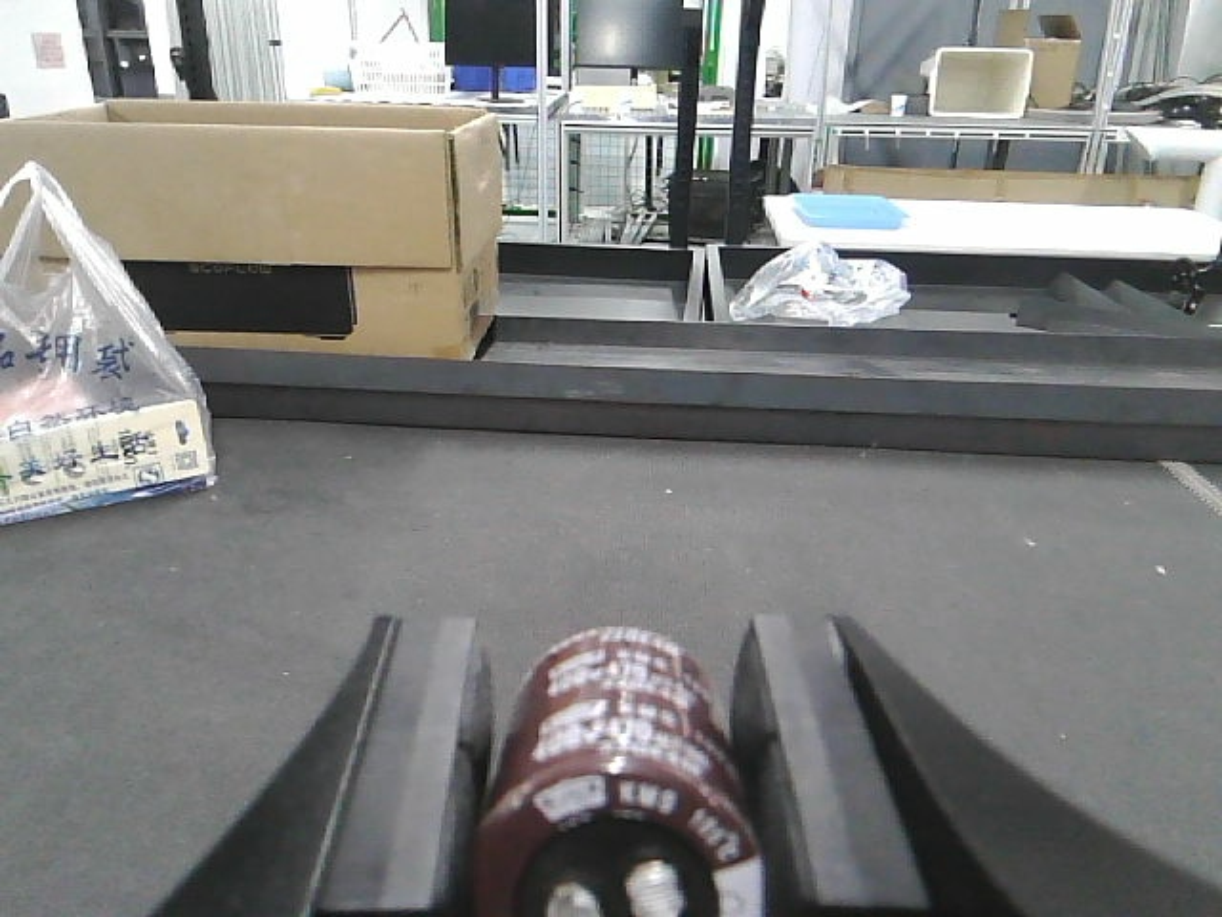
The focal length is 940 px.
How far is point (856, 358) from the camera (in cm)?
109.8
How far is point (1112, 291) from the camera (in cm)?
161.4
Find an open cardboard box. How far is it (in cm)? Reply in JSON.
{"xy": [268, 211], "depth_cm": 89.1}
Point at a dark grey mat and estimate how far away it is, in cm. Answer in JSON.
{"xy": [860, 535], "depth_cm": 76.8}
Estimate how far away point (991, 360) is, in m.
1.087
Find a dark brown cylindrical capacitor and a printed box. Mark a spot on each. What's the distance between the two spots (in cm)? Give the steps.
Dark brown cylindrical capacitor: pixel (621, 765), depth ≈ 9.0 cm
Printed box: pixel (86, 411), depth ≈ 77.3 cm
Offset across the image ≈ 42.6 cm
Depth offset = 77.3 - 9.0 = 68.3 cm
Total distance = √(offset across the image² + depth offset²) = √(42.6² + 68.3²) = 80.5 cm
